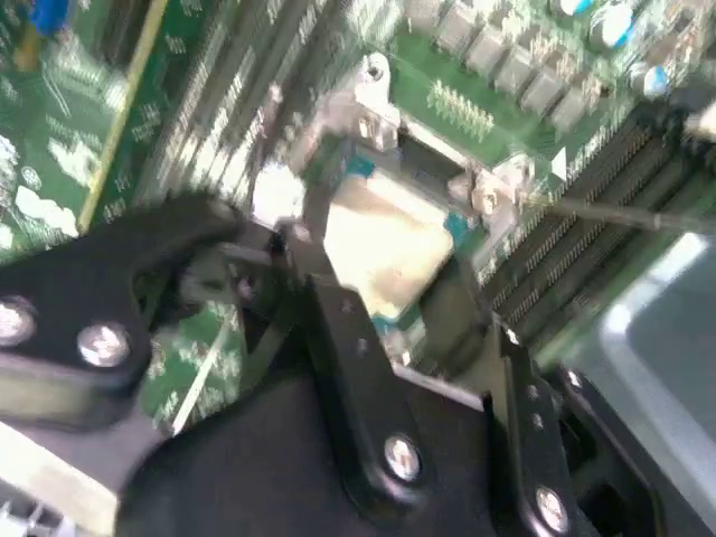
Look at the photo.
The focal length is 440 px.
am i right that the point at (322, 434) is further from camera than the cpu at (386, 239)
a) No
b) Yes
a

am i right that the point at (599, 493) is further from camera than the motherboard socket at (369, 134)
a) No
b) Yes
a

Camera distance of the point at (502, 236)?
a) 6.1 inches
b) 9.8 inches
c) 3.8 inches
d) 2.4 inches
a

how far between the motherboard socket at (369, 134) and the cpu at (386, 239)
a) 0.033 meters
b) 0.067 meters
a

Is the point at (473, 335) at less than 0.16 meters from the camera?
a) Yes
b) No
a

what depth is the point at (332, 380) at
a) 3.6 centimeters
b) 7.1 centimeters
b

